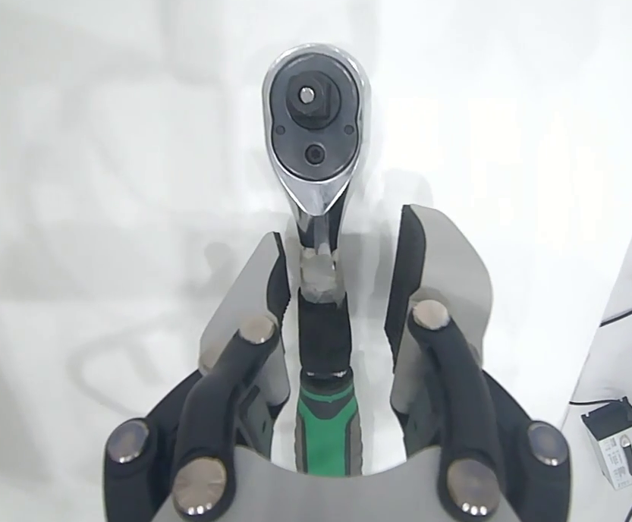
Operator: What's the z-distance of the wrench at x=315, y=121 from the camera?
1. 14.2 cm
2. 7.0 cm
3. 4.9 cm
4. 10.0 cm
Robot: 4
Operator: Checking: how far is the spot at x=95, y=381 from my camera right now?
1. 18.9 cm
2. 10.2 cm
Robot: 1
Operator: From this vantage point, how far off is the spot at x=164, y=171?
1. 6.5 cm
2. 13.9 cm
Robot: 2
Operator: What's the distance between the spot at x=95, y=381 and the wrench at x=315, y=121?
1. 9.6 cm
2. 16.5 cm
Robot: 2
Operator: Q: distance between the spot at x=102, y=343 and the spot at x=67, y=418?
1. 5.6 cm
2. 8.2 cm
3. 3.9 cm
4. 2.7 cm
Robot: 1
